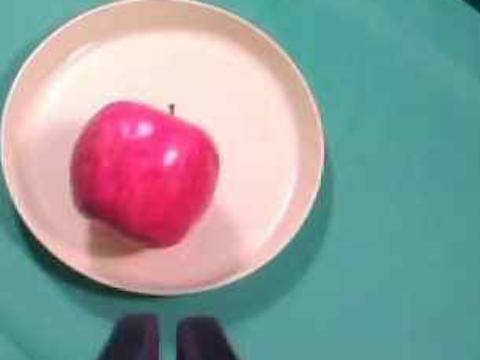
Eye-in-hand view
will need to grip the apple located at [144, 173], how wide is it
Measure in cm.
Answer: The width of the apple located at [144, 173] is 7.9cm.
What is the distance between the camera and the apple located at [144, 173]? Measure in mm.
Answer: The range from the camera to the apple located at [144, 173] is 389mm.
